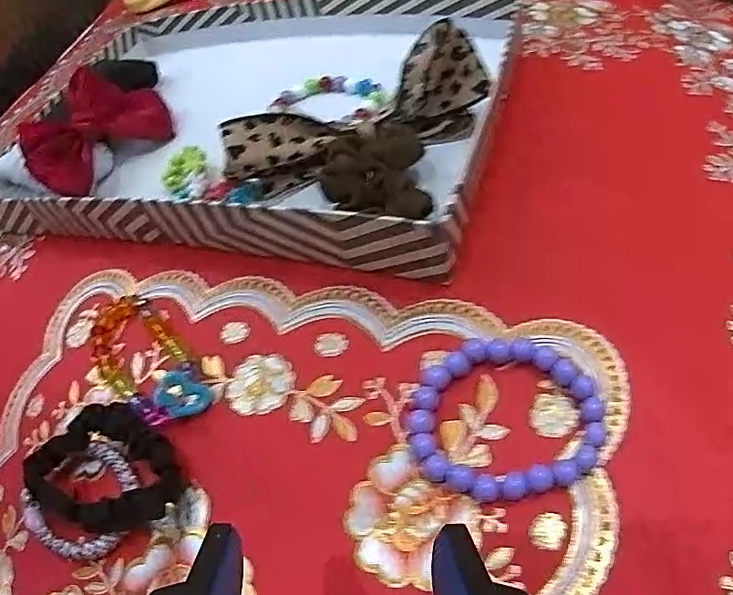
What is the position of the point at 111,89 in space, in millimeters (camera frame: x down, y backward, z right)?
(-148, -337, -167)

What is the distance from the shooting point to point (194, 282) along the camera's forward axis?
0.866 feet

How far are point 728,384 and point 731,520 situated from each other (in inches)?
2.12

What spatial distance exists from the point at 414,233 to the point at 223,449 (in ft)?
0.361

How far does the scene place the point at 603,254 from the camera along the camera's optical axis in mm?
230

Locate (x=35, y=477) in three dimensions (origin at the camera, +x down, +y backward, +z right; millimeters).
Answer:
(71, -198, -140)

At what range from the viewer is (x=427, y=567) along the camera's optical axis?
0.548 ft

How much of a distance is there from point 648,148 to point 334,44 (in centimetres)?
23.1

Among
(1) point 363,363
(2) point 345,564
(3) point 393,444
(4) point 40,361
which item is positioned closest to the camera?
(2) point 345,564

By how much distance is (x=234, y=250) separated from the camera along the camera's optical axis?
0.265 meters

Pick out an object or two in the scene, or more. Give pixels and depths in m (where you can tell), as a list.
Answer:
- striped tray (231, 230): 0.250 m
- black scrunchie (105, 470): 0.211 m
- purple bead bracelet (505, 415)

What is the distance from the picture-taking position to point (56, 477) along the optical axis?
21.2 cm

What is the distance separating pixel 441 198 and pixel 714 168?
0.152 metres

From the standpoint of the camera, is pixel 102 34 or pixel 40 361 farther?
pixel 102 34

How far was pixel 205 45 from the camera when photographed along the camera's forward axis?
1.417 feet

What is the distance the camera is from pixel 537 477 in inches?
6.74

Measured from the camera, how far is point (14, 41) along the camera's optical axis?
59.5 cm

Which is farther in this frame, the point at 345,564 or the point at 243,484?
the point at 243,484
